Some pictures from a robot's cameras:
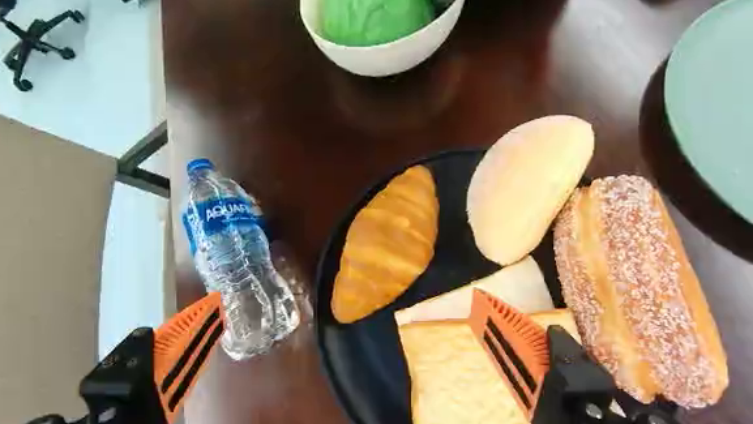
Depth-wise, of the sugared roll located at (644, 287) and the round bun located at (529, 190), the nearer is the sugared roll.
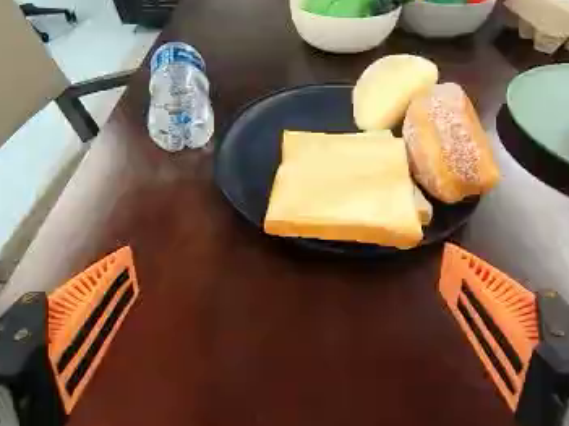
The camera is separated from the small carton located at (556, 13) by 537 mm.
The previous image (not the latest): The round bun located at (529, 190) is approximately 60 mm in width.
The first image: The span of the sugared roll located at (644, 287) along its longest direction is 131 mm.
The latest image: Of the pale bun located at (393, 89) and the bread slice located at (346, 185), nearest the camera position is the bread slice.
